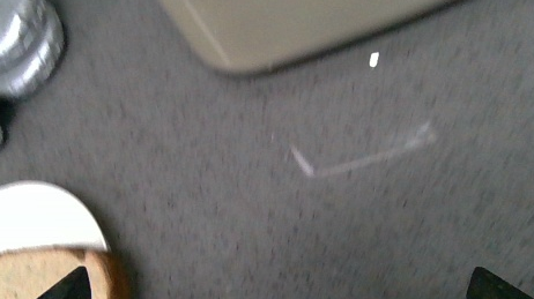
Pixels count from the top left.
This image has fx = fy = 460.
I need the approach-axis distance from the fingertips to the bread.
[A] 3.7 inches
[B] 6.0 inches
[B] 6.0 inches
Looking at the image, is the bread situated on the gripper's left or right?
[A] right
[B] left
[B] left
